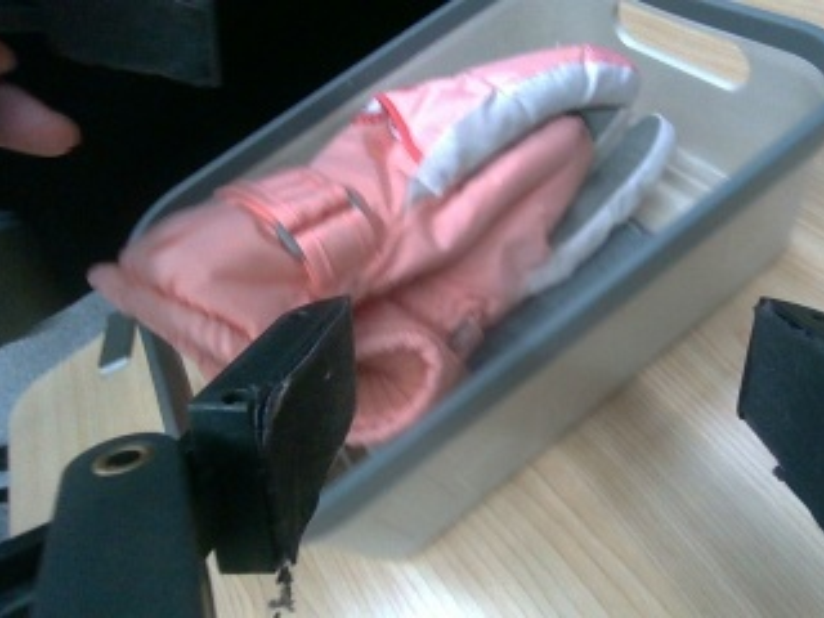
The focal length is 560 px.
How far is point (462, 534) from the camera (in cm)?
22.7
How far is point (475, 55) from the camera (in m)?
0.306
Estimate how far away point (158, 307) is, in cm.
13.9
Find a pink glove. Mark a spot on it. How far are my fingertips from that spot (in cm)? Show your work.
Where the fingertips would meet: pixel (537, 341), depth: about 11.2 cm
Pink glove: pixel (341, 225), depth: about 15.9 cm
Forward = object depth - fingertip depth = 15.9 - 11.2 = 4.7 cm
Right of the fingertips: about -5.2 cm
Down from the fingertips: about -3.0 cm
Distance = sqrt(forward^2 + right^2 + down^2) = sqrt(4.7^2 + (-5.2)^2 + (-3.0)^2) = 7.6 cm
